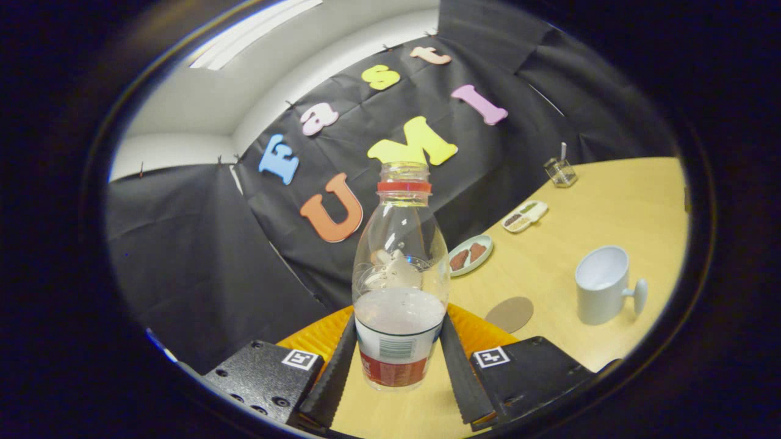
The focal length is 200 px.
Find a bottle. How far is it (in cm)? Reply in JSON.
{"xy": [399, 267], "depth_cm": 10.0}
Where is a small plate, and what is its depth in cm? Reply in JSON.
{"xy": [484, 239], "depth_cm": 63.3}
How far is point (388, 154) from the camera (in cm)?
88.3
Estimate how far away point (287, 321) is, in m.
0.744
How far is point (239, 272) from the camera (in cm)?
71.9
